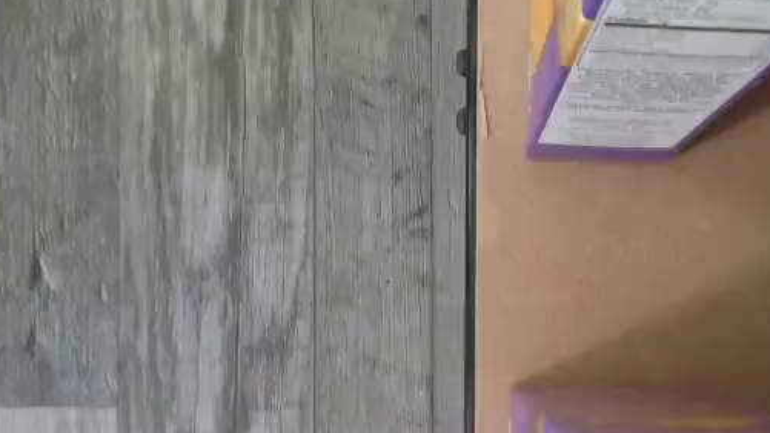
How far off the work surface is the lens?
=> approx. 30.5 cm
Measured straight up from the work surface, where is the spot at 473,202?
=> approx. 0.0 cm
